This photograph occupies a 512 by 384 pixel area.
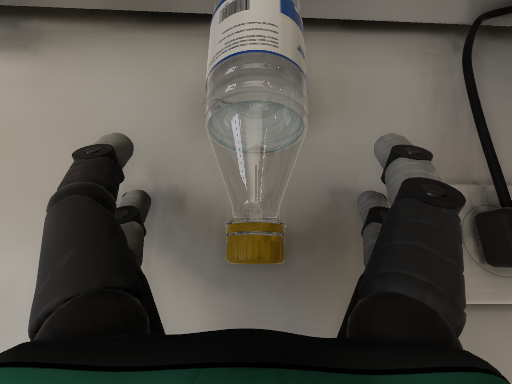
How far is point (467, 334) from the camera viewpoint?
0.151m

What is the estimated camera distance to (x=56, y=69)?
0.200m

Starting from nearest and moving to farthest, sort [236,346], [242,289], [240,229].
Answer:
1. [236,346]
2. [240,229]
3. [242,289]

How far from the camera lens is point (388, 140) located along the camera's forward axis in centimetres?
11.5

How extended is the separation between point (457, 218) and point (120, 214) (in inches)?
5.56

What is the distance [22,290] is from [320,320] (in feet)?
0.646

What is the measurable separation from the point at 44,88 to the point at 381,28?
1.041ft

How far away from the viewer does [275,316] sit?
150mm

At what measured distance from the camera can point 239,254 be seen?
106 millimetres

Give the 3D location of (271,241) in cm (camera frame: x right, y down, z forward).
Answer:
(0.7, 2.4, 10.8)

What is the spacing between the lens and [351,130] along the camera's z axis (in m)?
0.193

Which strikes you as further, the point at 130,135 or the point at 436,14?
the point at 436,14

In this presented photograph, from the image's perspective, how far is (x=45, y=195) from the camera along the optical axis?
168mm

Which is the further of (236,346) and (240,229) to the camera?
(240,229)

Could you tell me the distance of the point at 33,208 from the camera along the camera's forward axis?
0.165 meters

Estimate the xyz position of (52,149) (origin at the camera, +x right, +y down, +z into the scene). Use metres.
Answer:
(-0.159, -0.033, 0.178)

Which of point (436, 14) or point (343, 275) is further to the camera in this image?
point (436, 14)

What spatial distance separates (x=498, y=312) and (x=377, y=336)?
7.65 inches

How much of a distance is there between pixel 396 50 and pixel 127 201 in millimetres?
269

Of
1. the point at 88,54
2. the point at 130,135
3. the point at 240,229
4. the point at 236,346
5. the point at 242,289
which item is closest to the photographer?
the point at 236,346

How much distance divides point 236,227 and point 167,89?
153mm

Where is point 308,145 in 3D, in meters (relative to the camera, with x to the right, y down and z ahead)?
(0.043, -0.038, 0.187)

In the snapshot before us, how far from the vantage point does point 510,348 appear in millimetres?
150
